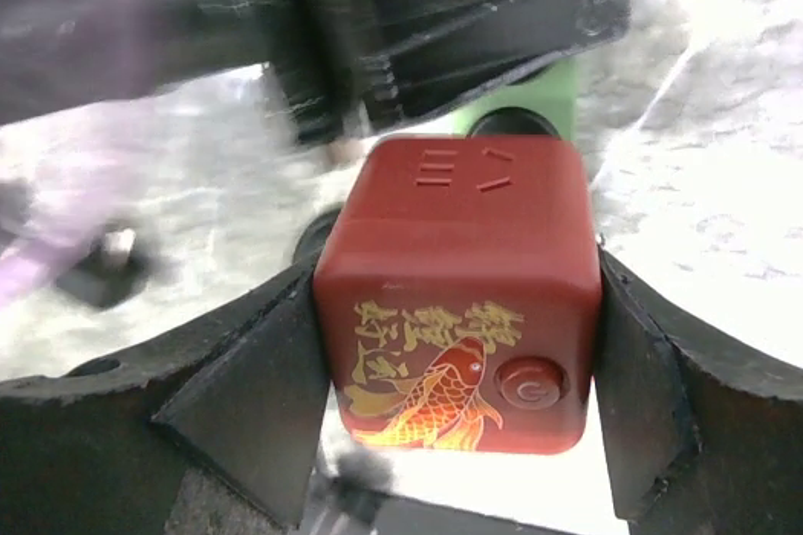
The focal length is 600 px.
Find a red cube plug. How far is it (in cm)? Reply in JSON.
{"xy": [458, 282], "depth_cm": 11.1}
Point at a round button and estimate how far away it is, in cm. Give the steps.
Position in the image: (531, 381)
Edges: (497, 383), (563, 383)
Span in the image = 563 - 497 = 66 px
True span: about 1.3 cm
Depth = focal length * true span / span in the image = 600 * 1.3 / 66 = 11.8 cm
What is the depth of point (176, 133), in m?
0.283
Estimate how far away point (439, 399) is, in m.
0.124
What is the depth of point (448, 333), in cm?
11.6
